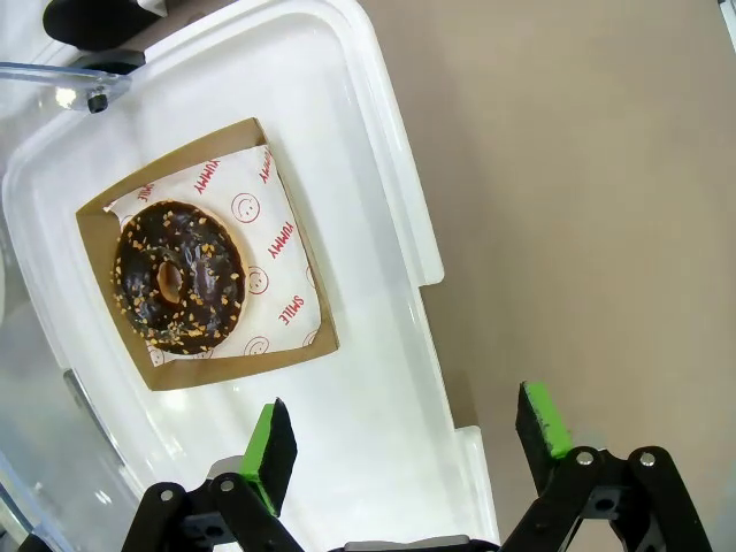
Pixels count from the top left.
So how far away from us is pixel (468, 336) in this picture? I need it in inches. Somewhere near 9.8 inches.
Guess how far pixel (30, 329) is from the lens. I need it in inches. Maybe 9.8 inches.
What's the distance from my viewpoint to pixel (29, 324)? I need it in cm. The depth is 24.8 centimeters.
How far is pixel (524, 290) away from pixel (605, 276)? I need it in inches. Roughly 2.3 inches.
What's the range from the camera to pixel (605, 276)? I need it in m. 0.239 meters or so.
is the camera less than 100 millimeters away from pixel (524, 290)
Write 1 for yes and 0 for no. 0
